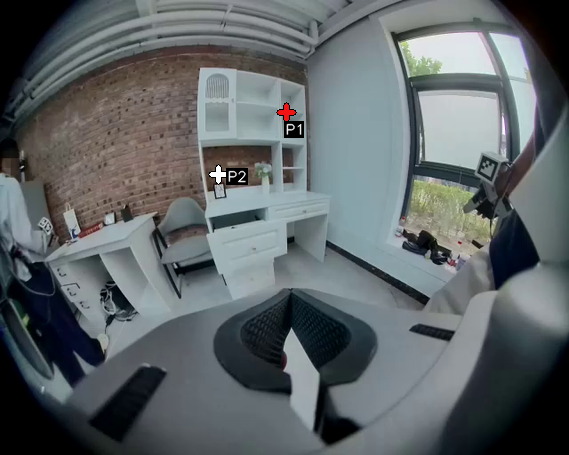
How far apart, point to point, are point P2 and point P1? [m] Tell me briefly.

It comes to 0.905 m.

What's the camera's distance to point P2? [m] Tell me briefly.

Roughly 1.200 m.

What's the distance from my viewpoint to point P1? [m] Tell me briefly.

1.084 m.

